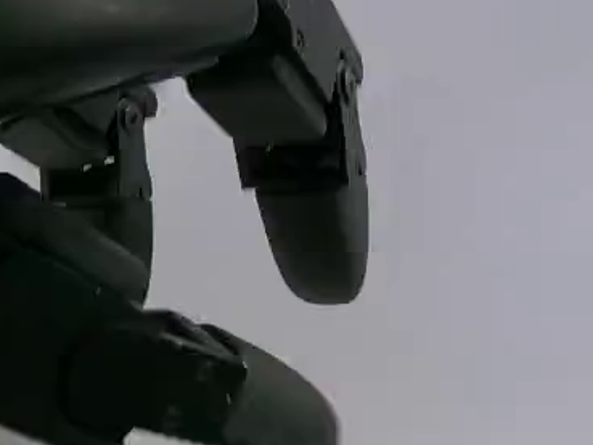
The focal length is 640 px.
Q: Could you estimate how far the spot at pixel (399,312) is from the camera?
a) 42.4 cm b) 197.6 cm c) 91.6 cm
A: a)
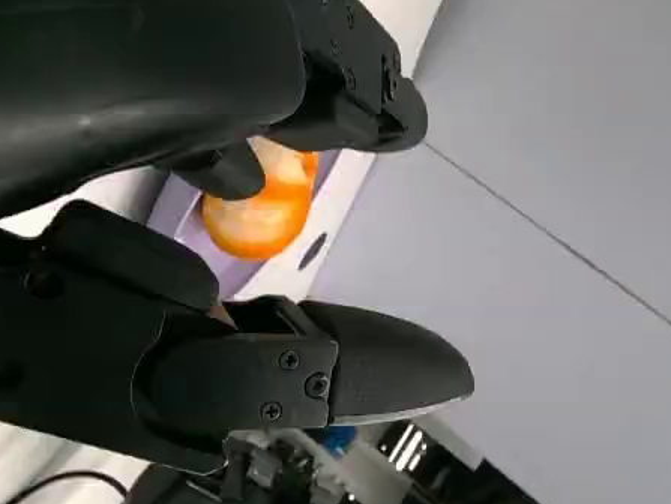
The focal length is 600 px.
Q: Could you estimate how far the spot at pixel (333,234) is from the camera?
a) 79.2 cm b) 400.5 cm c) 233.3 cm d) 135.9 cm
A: a)
